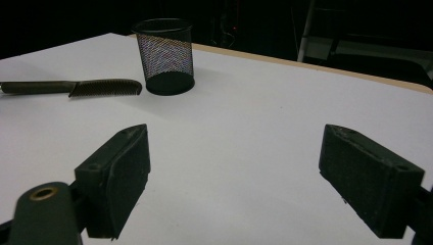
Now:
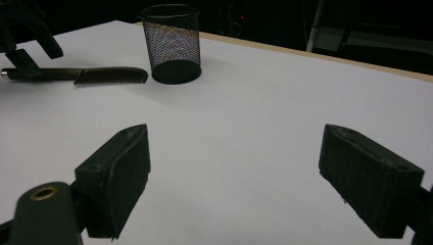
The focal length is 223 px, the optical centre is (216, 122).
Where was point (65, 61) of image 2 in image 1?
[60, 74]
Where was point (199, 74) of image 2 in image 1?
[192, 85]
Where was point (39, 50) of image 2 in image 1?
[33, 63]
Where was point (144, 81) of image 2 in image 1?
[138, 92]
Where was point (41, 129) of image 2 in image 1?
[36, 142]
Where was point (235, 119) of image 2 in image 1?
[228, 129]
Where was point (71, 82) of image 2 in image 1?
[66, 94]
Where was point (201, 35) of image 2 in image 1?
[194, 46]
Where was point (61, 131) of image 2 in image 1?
[56, 143]
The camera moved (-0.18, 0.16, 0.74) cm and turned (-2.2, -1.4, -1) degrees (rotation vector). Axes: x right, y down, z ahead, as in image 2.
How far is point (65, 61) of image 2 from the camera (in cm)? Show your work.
Same point in image 1: (60, 74)
Lens distortion: small
Corrected for the turn = (60, 74) rotated by (2.2, 1.4, 1) degrees = (68, 63)
Disparity in x = 68 − 65 = 3 px, too small to triangulate
Depth ≈ 41.5 cm
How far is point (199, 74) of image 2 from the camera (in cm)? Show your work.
Same point in image 1: (192, 85)
Lens distortion: small
Corrected for the turn = (192, 85) rotated by (2.2, 1.4, 1) degrees = (198, 76)
Disparity in y = 76 − 74 = 2 px, too small to triangulate
Depth ≈ 36.3 cm
